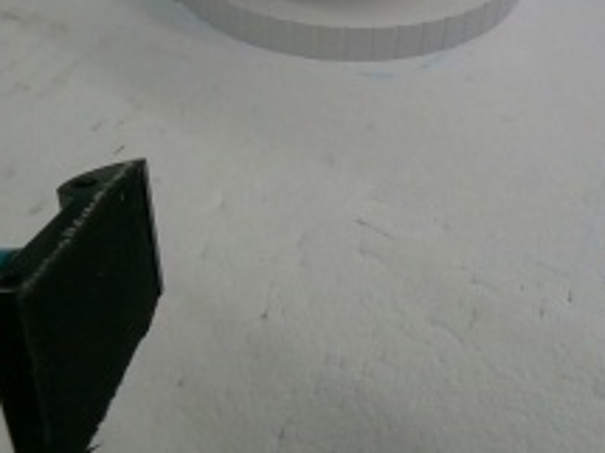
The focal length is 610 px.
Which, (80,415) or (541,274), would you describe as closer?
(80,415)

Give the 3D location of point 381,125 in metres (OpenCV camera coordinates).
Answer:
(0.028, -0.035, 0.213)

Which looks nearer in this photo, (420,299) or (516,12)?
(420,299)

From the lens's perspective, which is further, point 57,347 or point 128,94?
point 128,94

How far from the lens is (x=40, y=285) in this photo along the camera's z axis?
0.250ft

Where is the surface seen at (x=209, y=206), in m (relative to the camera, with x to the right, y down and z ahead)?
(-0.028, -0.006, 0.191)

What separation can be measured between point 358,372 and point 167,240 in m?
0.069

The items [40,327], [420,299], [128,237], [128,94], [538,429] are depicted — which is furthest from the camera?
[128,94]

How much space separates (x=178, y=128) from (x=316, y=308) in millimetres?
85

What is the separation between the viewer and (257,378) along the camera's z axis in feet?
0.511

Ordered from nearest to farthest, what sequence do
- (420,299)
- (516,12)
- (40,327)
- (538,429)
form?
(40,327) → (538,429) → (420,299) → (516,12)

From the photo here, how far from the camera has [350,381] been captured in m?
0.155

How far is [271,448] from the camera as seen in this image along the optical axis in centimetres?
14.5

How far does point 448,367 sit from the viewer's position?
157 mm

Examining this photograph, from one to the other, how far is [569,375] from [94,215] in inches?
4.95

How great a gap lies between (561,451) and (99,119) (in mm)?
175

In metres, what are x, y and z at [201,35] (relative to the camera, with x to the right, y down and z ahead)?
(-0.040, -0.076, 0.245)

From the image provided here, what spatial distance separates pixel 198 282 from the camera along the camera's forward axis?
173 mm

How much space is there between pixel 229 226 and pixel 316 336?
0.148ft

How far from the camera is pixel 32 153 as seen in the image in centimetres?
20.5

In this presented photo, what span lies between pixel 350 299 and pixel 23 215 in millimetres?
102

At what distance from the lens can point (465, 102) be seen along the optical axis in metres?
0.221

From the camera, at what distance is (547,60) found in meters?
0.237
